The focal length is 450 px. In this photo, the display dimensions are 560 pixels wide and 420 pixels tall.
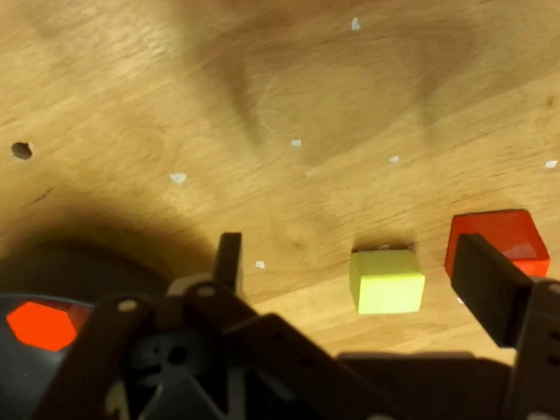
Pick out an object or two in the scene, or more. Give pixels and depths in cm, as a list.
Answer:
- red block [511, 232]: 24.2 cm
- pale yellow-green block [389, 289]: 24.2 cm

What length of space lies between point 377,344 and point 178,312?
0.748 feet

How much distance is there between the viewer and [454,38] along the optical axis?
0.651 ft

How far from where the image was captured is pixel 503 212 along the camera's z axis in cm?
25.1

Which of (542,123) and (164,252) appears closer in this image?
(542,123)

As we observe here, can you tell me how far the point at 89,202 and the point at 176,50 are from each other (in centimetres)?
9.6

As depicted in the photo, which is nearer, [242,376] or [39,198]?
[242,376]

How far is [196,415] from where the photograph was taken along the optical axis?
297 millimetres

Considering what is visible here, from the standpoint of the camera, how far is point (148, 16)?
18.9 cm

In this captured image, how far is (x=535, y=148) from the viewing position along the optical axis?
0.754ft

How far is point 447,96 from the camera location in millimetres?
213

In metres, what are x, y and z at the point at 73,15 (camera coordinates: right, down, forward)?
(-0.086, -0.081, 0.187)

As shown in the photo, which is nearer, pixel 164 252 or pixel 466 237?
pixel 466 237

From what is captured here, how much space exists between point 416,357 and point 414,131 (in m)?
0.149

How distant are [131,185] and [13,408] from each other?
188mm

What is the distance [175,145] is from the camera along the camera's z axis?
222mm

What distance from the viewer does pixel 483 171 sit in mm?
236

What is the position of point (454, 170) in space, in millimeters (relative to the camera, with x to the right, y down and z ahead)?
(90, -21, 235)
